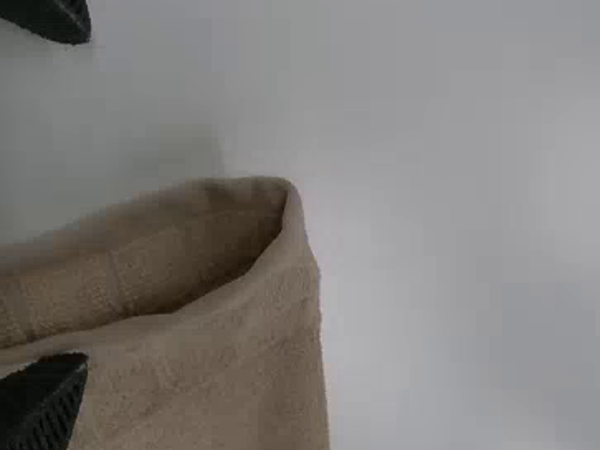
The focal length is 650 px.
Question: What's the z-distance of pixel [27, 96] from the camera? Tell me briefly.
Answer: Looks like 7.3 inches.

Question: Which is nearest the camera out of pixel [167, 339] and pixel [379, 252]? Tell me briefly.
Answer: Should be pixel [167, 339].

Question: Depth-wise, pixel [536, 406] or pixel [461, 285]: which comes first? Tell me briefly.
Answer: Pixel [461, 285], by the look of it.

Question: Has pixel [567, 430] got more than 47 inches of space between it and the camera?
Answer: No

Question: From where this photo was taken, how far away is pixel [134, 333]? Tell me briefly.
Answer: About 9.2 inches from the camera.

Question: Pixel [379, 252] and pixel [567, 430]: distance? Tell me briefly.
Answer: About 13.4 inches.

